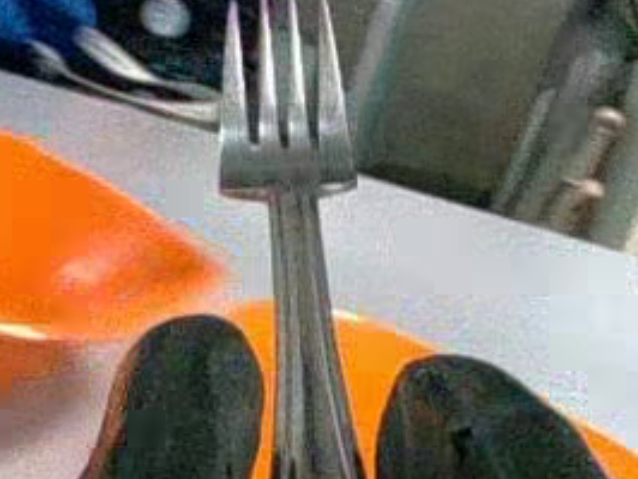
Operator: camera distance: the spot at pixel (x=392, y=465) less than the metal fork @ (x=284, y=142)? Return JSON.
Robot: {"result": true}
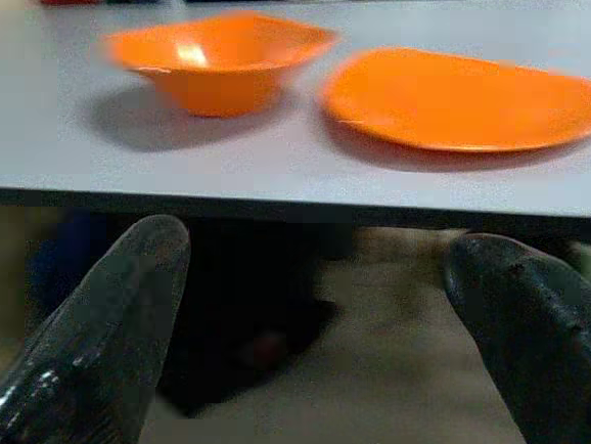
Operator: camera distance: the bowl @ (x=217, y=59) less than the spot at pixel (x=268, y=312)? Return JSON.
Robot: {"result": true}
